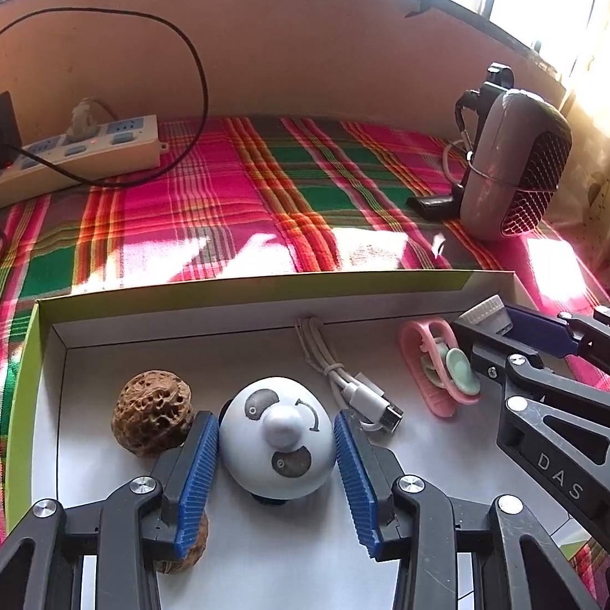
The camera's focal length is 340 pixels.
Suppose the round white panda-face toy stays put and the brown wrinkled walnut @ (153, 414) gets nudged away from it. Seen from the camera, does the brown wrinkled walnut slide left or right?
Left.

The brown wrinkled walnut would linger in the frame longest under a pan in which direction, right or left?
Left.

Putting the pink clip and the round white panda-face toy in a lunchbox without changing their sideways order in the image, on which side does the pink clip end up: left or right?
Right.

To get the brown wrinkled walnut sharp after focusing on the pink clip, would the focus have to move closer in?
Yes.

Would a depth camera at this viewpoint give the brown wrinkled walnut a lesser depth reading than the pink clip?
Yes.

